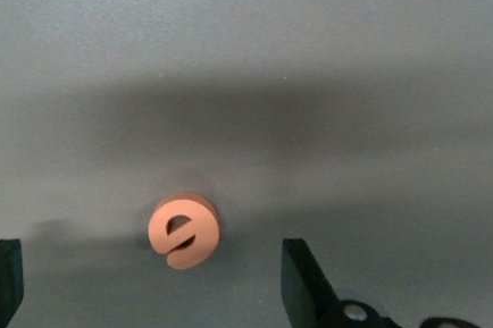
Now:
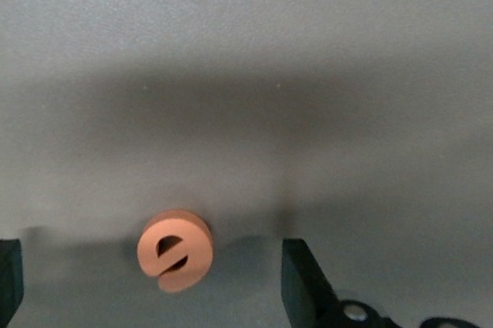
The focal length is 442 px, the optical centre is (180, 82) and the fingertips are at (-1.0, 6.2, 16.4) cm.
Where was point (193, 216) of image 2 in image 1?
[202, 199]
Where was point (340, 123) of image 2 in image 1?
[342, 120]
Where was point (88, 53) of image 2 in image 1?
[107, 43]
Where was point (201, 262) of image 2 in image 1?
[208, 241]
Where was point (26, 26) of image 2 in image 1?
[52, 16]
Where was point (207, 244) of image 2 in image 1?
[214, 225]
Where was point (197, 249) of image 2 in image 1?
[204, 229]
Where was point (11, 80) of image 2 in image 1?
[36, 66]
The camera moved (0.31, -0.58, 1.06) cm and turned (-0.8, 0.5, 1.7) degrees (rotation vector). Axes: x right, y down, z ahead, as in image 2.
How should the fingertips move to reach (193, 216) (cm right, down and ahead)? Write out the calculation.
Same point in image 1: (202, 199)
Lens distortion: small
Without the rotation = (202, 199) rotated by (0.8, -0.5, -1.7) degrees = (201, 192)
Disparity in y = 192 - 216 = -24 px
Pixels from centre = 192 - 82 = 110 px
Depth = (focal length × move down - pixels from centre × move ahead) / disparity = (442 × (-0.58) - 110 × 1.06) / (-24) = (-256.36 - 116.6) / (-24) = -372.96 / (-24) = 15.5 cm
Right of the camera = (x - centre x) × depth / focal length = (193 - 180) × 15.5 / 442 = 0.5 cm
Down from the camera = (y - centre y) × depth / focal length = (216 - 82) × 15.5 / 442 = 4.7 cm
From the fingertips = (right, down, depth) - fingertips = (0.5, 4.7, 15.5) - (-1.0, 6.2, 16.4) = (1.5, -1.5, -0.9) cm
Would the fingertips close on that exact spot? maybe
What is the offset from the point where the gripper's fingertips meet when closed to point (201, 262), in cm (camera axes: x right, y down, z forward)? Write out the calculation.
Same point in image 1: (208, 241)
Lens distortion: small
Without the rotation = (208, 241) rotated by (0.8, -0.5, -1.7) degrees = (209, 233)
Disparity in y = 233 - 262 = -29 px
Pixels from centre = 233 - 82 = 151 px
Depth = (focal length × move down - pixels from centre × move ahead) / disparity = (442 × (-0.58) - 151 × 1.06) / (-29) = (-256.36 - 160.06) / (-29) = -416.42 / (-29) = 14.4 cm
Right of the camera = (x - centre x) × depth / focal length = (201 - 180) × 14.4 / 442 = 0.7 cm
Down from the camera = (y - centre y) × depth / focal length = (262 - 82) × 14.4 / 442 = 5.9 cm
From the fingertips = (right, down, depth) - fingertips = (0.7, 5.9, 14.4) - (-1.0, 6.2, 16.4) = (1.7, -0.3, -2.0) cm
Would the fingertips close on that exact spot? yes
